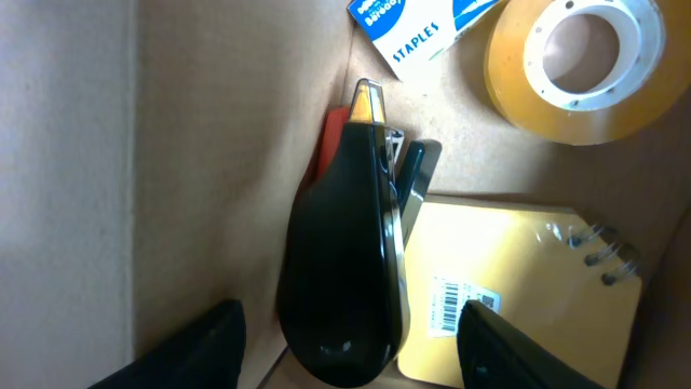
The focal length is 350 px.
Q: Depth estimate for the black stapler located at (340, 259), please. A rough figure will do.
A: ~0.11 m
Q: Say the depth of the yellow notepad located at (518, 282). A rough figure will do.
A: ~0.13 m
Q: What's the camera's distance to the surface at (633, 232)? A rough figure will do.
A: ~0.12 m
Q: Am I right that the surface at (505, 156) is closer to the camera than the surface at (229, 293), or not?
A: No
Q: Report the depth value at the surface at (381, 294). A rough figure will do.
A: ~0.10 m
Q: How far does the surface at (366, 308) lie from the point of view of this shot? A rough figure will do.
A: ~0.11 m
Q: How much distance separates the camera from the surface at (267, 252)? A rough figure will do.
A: ~0.11 m
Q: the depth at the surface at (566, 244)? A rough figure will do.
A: ~0.12 m
